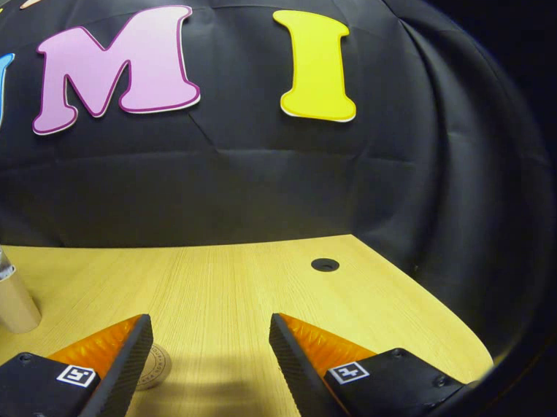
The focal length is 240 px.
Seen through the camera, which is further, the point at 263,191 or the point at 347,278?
the point at 263,191

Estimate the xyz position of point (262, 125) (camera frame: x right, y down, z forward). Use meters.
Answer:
(-0.022, -0.177, 0.417)

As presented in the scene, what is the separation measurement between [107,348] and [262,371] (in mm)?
159

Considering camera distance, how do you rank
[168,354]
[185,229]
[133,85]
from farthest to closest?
[185,229] > [133,85] > [168,354]

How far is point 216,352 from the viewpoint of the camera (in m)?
0.20

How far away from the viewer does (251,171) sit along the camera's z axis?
0.45 meters

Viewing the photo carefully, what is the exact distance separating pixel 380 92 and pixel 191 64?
0.41m

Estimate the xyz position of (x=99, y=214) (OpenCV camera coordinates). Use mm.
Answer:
(-378, 12, 397)

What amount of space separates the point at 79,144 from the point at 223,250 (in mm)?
390

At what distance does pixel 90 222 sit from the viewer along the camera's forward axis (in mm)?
398

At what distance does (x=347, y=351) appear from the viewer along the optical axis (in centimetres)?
9.6

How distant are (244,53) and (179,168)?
0.954ft

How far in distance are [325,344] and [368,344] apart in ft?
0.53

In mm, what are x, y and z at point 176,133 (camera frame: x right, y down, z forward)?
(-177, -160, 378)

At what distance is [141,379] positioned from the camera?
0.450ft

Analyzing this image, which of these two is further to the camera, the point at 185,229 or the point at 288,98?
the point at 185,229

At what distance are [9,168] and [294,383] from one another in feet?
2.26

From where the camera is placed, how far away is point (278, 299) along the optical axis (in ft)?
1.00

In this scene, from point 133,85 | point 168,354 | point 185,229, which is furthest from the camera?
point 185,229

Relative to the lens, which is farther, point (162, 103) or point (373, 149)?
point (373, 149)

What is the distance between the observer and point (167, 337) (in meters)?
0.21

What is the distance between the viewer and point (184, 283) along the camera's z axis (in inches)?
13.01

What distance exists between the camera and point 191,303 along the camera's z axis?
0.28 m
